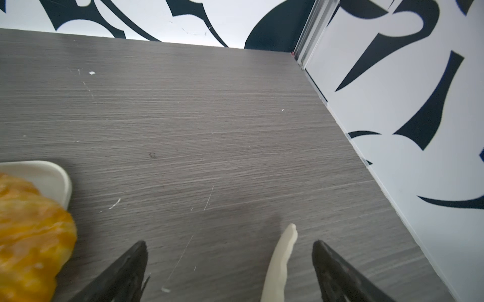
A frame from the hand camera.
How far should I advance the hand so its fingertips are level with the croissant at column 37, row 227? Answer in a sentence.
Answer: Measured along the approach axis, the fingertips are short of the croissant at column 37, row 227 by 2.0 cm.
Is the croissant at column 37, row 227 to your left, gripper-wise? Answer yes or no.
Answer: yes
